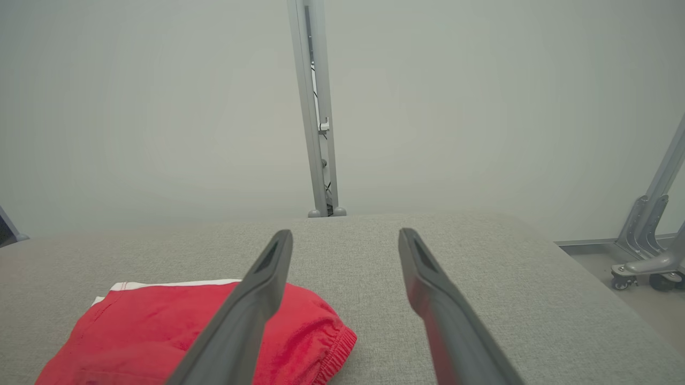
How far is the spot at pixel (591, 237) from where the picture was taken, in cm?
84.7 centimeters.
So how far away from us is the spot at pixel (485, 108) in this picture, in cm?
66.2 centimeters.
Is it the spot at pixel (434, 316) or the spot at pixel (145, 147) that's closer to the camera?
The spot at pixel (434, 316).
How long would a straight line from the spot at pixel (532, 71) to the spot at pixel (485, 108) be, in cm?
13.0 centimeters.
